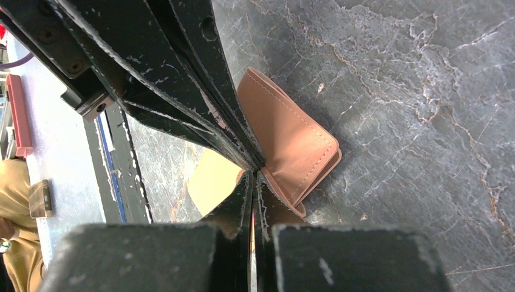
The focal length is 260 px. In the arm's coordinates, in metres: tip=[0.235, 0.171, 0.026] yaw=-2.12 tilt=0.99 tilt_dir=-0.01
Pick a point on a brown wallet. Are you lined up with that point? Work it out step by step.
Brown wallet: pixel (301, 148)
Spot straight below the gripper: (277, 170)
Error right in the picture ~ 0.026 m
Error up in the picture ~ 0.016 m
Picture right, in the arm's axes = (cos(yaw), sin(yaw)) = (cos(-2.12), sin(-2.12)) = (-0.522, -0.853)
Picture up, in the arm's axes = (-sin(yaw), cos(yaw)) = (0.853, -0.522)
Move = error right * picture right + error up * picture up = 0.026 * (-0.522, -0.853) + 0.016 * (0.853, -0.522) = (0.000, -0.031) m
New position = tip + move = (0.235, 0.171) + (0.000, -0.031) = (0.235, 0.140) m
Distance to move = sqrt(0.000**2 + (-0.031)**2) = 0.031 m
Lined up (within 0.02 m)? 0.031 >= 0.02, so no
